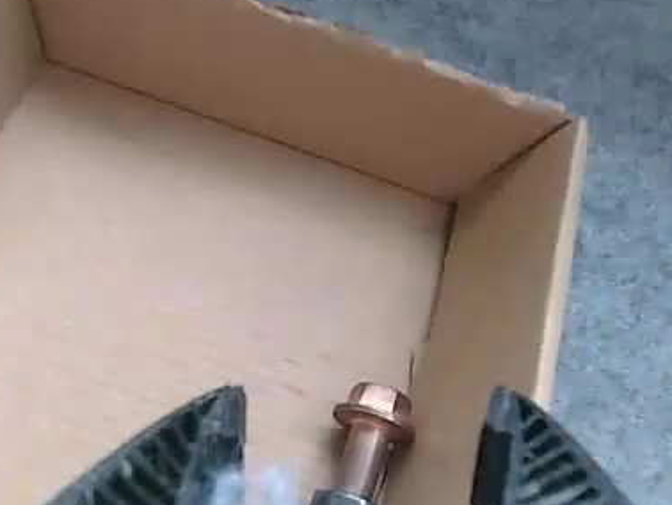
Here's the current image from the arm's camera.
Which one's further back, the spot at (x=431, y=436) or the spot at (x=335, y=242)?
That would be the spot at (x=335, y=242).
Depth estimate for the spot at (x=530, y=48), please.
Maybe 27.8 cm.
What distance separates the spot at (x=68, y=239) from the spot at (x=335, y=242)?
Around 7.6 cm.
